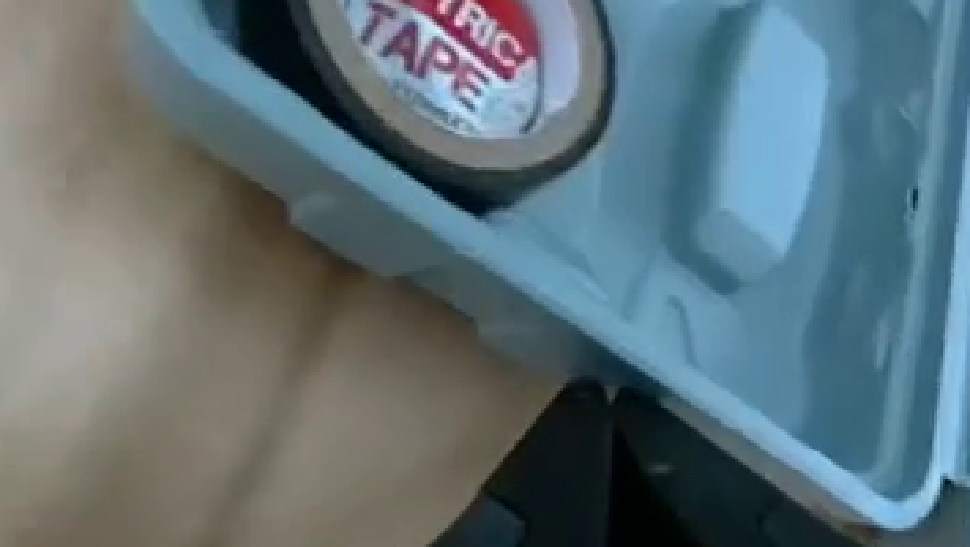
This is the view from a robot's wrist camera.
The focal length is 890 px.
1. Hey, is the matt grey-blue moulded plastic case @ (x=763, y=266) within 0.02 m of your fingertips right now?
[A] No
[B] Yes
A
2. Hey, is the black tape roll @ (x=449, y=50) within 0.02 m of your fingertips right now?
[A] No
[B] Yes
A
